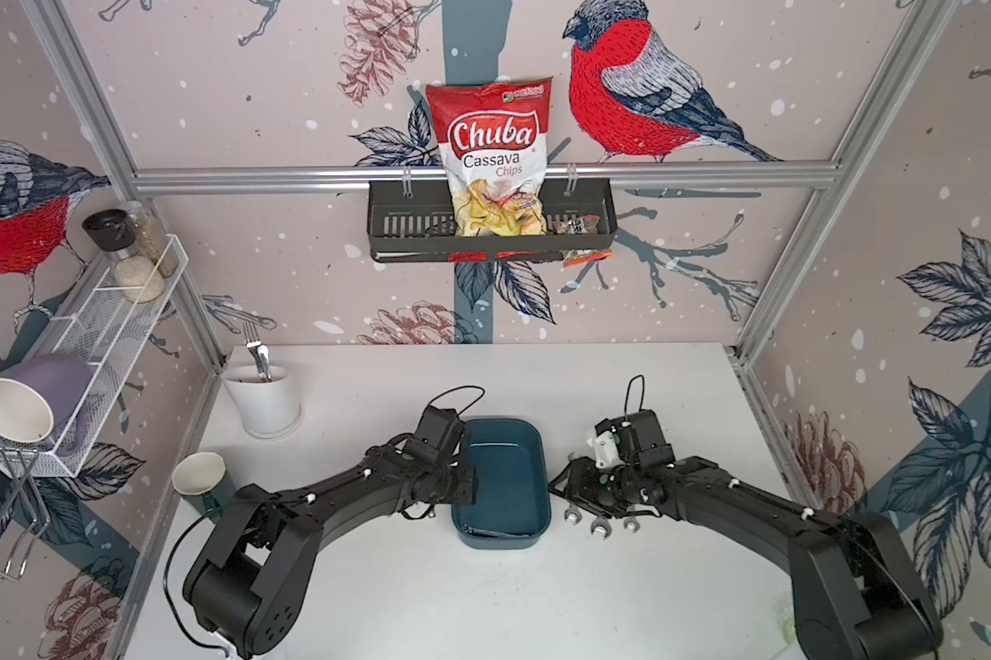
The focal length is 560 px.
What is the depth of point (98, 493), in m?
0.90
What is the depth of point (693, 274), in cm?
116.1
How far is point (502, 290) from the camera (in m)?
1.19
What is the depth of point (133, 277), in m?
0.85
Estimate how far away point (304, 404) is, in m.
1.15
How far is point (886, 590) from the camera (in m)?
0.49
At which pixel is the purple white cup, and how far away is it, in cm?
(33, 401), 61.7 cm
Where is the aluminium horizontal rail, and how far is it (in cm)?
(151, 179), 94.9 cm
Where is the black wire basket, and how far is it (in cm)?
(406, 220), 96.0 cm
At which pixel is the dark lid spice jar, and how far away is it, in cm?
(112, 229), 79.4 cm
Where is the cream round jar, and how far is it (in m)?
(137, 280), 0.848 m
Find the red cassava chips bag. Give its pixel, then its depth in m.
(493, 137), 0.815 m
